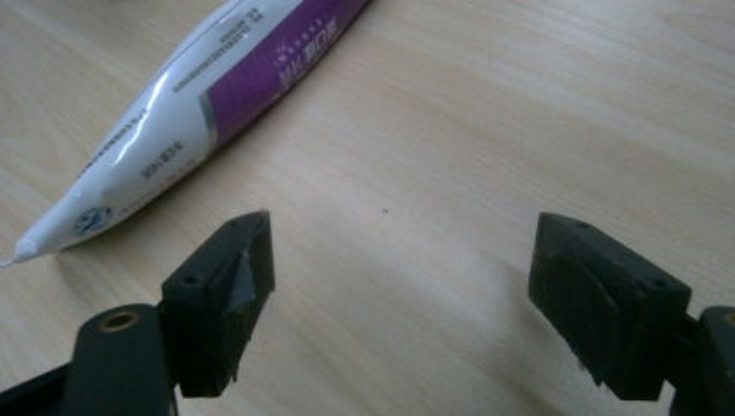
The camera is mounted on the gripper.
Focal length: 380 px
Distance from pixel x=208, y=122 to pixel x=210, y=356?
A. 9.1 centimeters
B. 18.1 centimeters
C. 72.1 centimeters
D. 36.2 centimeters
A
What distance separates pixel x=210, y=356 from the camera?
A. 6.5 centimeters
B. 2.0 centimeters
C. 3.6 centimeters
A
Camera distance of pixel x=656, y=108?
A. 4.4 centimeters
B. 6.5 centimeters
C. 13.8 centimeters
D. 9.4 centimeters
C
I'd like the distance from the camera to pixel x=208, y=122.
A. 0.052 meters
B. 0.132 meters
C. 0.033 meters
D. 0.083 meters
B
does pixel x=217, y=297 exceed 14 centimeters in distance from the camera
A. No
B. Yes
A
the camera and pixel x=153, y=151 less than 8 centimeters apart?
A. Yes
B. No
B
